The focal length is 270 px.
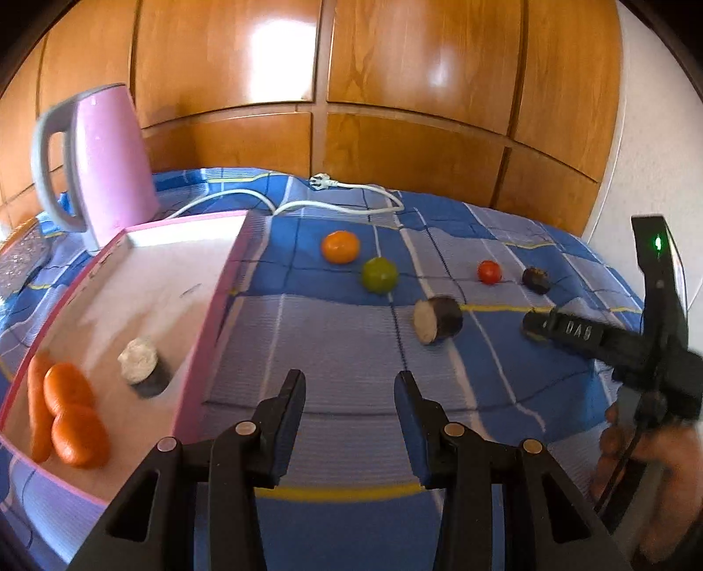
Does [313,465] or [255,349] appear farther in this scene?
[255,349]

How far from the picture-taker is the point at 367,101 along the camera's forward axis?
371 millimetres

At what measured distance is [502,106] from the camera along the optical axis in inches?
14.21

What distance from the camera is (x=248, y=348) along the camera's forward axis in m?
0.178

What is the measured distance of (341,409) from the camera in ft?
0.498

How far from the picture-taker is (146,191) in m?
0.280

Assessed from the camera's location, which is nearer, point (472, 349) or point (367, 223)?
point (472, 349)

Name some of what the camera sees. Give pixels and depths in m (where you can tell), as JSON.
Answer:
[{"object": "pink tray", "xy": [220, 281], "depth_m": 0.184}, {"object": "carrot", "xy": [38, 408]}]

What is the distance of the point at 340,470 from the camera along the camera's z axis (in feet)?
0.400

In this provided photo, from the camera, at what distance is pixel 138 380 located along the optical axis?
11.7 cm

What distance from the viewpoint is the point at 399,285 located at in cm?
25.9

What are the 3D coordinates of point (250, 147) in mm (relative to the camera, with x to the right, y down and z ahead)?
(-179, -288, 407)

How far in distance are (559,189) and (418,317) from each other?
0.625 metres

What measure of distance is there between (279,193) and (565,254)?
537 mm

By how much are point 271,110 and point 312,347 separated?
43.1cm

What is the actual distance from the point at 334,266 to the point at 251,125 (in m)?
0.343

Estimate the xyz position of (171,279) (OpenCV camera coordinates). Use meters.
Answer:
(-0.174, -0.025, 0.223)
